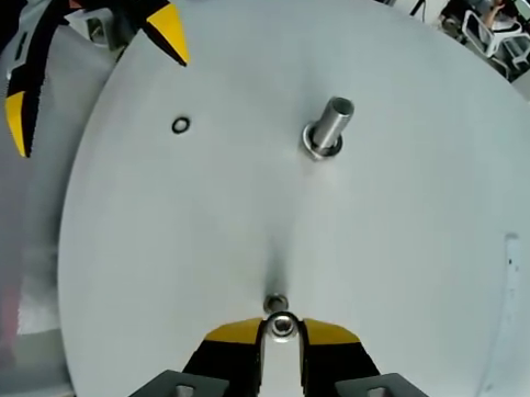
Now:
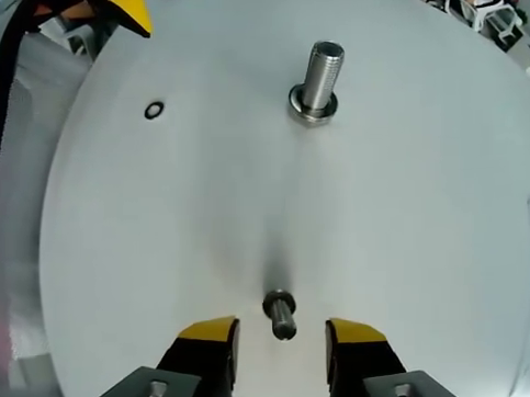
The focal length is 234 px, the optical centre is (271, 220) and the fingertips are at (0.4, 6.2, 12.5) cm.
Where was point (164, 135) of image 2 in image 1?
[187, 151]
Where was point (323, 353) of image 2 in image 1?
[297, 354]
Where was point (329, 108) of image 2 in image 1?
[335, 147]
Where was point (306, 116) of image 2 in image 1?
[314, 154]
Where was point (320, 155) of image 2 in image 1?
[323, 186]
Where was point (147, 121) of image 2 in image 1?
[173, 135]
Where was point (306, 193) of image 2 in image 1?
[308, 218]
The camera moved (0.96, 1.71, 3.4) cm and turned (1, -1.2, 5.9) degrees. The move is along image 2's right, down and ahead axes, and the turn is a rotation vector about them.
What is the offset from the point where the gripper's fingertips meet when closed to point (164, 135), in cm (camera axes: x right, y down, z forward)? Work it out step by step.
Same point in image 1: (187, 151)
Lens distortion: too large to triangulate
Estimated depth: about 16.1 cm
Right of the camera: about -8.4 cm
Down from the camera: about -6.6 cm
From the fingertips = (right, down, depth) - fingertips = (-8.4, -6.6, 16.1) - (0.4, 6.2, 12.5) = (-8.8, -12.8, 3.6) cm
Would closing now pinch that exact spot? no
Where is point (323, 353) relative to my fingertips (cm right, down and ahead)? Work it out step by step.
Same point in image 1: (297, 354)
Lens distortion: too large to triangulate
Estimated depth: about 13.4 cm
Right of the camera: about 3.4 cm
Down from the camera: about 8.9 cm
From the fingertips = (right, down, depth) - fingertips = (3.4, 8.9, 13.4) - (0.4, 6.2, 12.5) = (3.0, 2.7, 0.9) cm
Would closing now pinch that exact spot? no
